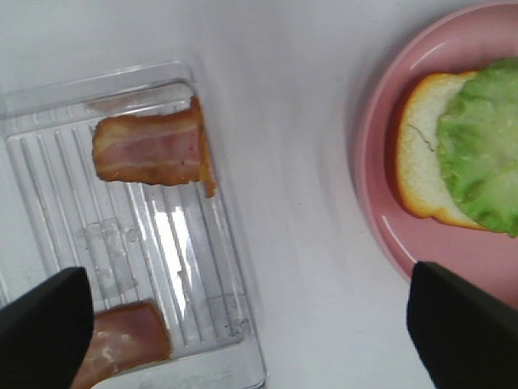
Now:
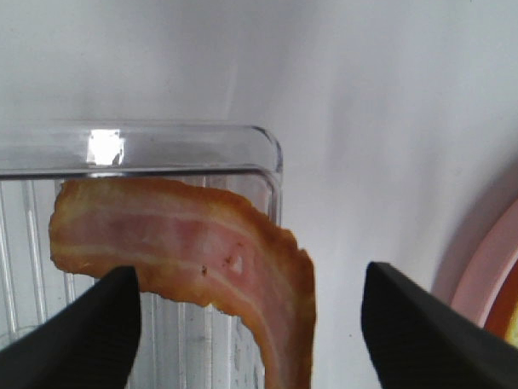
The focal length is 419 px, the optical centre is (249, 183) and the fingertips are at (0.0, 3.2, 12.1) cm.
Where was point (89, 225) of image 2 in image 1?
[113, 152]
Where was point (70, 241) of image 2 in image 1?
[105, 163]
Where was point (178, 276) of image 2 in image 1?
[169, 170]
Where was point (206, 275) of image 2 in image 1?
[184, 165]
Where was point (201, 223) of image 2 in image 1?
[174, 135]
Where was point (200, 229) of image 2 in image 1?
[175, 139]
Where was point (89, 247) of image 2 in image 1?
[116, 164]
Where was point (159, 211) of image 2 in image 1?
[150, 135]
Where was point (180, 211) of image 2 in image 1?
[162, 132]
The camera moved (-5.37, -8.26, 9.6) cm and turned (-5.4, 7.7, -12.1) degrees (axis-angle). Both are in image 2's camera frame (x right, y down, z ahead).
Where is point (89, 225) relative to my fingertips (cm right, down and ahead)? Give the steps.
In image 1: (113, 152)
Lens distortion: small
Without the rotation = (113, 152) rotated by (5.4, -7.7, 12.1) degrees = (60, 73)
Shift in y = 73 - 225 = -152 px
Pixels from centre = 73 - 183 = -110 px
Depth = (focal length · move down - pixels from centre · move ahead) / shift = (419 · (-8.26) - (-110) · 9.6) / (-152) = (-3460.94 - (-1056)) / (-152) = -2404.94 / (-152) = 15.8 cm
Right of the camera = (x - centre x) · depth / focal length = (89 - 249) · 15.8 / 419 = -6.0 cm
Down from the camera = (y - centre y) · depth / focal length = (225 - 183) · 15.8 / 419 = 1.6 cm
Offset = (right, down, depth) - fingertips = (-6.0, 1.6, 15.8) - (0.0, 3.2, 12.1) = (-6.0, -1.6, 3.7) cm
If I closed now, would that point be between the fingertips? no
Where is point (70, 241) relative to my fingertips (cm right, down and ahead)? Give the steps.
In image 1: (105, 163)
Lens distortion: small
Without the rotation = (105, 163) rotated by (5.4, -7.7, 12.1) degrees = (49, 83)
Shift in y = 83 - 241 = -158 px
Pixels from centre = 83 - 183 = -100 px
Depth = (focal length · move down - pixels from centre · move ahead) / shift = (419 · (-8.26) - (-100) · 9.6) / (-158) = (-3460.94 - (-960)) / (-158) = -2500.94 / (-158) = 15.8 cm
Right of the camera = (x - centre x) · depth / focal length = (70 - 249) · 15.8 / 419 = -6.7 cm
Down from the camera = (y - centre y) · depth / focal length = (241 - 183) · 15.8 / 419 = 2.2 cm
Offset = (right, down, depth) - fingertips = (-6.7, 2.2, 15.8) - (0.0, 3.2, 12.1) = (-6.7, -1.0, 3.7) cm
If I closed now, would that point be between the fingertips? no
